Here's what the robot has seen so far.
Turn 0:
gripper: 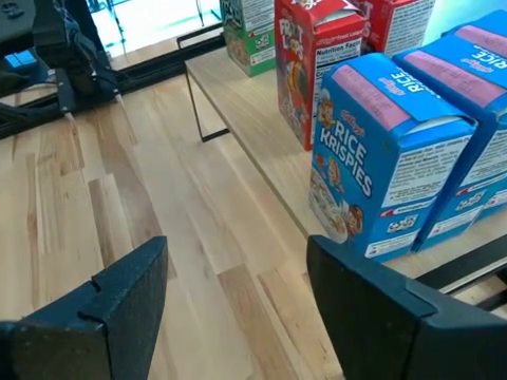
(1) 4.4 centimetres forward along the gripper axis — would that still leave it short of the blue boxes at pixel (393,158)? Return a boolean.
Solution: true
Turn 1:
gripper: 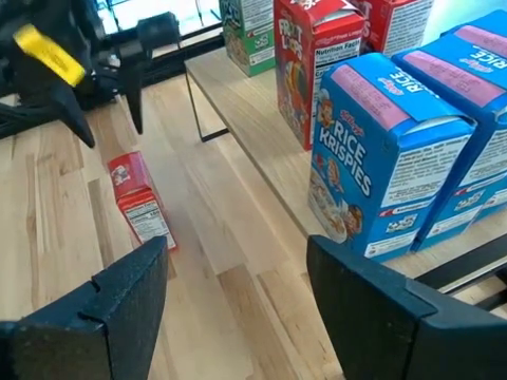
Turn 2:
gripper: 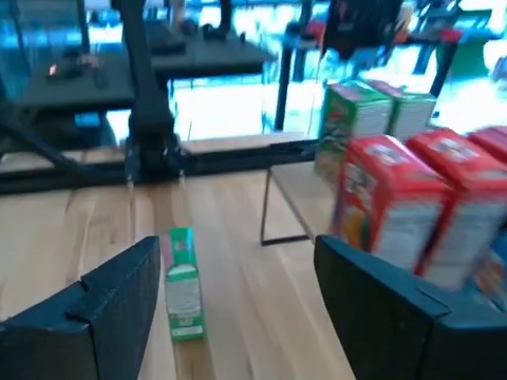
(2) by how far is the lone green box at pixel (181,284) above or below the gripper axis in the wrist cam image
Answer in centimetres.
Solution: 16.2 down
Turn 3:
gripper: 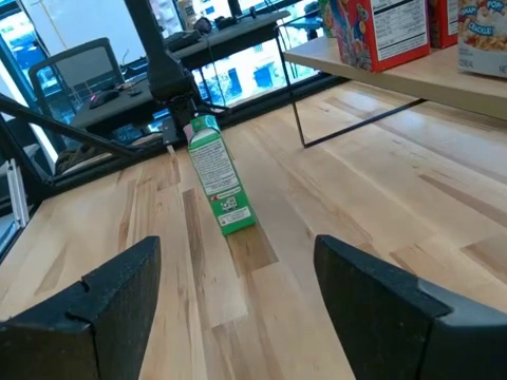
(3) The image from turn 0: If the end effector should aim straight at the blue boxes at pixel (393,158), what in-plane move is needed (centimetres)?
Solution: 7.5 right, then 1.3 up
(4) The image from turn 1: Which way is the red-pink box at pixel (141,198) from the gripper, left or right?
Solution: left
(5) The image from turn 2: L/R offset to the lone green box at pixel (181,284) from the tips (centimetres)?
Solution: 4.1 left
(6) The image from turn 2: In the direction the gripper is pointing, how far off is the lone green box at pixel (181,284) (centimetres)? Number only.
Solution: 20.4
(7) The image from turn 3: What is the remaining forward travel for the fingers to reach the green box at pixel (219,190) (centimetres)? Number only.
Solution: 25.5
